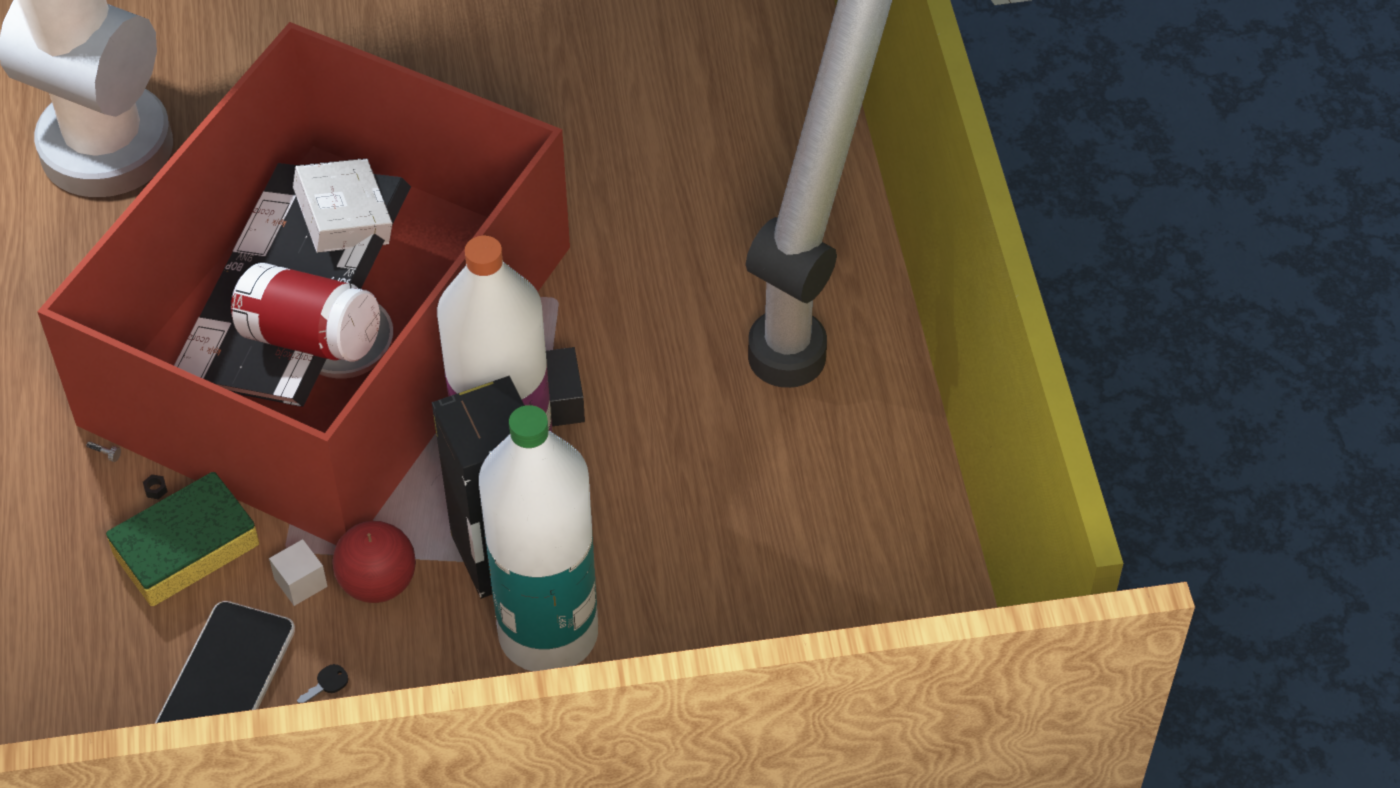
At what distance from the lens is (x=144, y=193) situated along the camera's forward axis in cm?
227.1

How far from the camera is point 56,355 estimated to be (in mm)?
2236

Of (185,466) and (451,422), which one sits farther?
(185,466)

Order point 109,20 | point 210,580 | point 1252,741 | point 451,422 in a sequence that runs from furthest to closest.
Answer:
point 1252,741, point 109,20, point 210,580, point 451,422

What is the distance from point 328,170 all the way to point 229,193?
0.136 meters

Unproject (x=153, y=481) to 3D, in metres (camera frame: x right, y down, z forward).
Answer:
(-0.498, 0.080, 2.283)

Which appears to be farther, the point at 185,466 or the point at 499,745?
the point at 185,466

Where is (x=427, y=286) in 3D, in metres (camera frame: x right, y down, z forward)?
(-0.263, -0.104, 2.421)

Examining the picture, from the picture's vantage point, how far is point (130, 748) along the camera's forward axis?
5.246ft

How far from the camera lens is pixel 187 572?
220.5 centimetres

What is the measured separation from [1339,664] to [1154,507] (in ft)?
1.046

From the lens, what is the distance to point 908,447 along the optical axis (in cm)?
231.2

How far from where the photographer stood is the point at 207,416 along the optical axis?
2181mm

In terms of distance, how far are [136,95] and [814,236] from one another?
0.701 meters

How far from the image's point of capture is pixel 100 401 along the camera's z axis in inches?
89.08

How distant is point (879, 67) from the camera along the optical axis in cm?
244.5

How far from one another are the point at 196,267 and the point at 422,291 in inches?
8.55
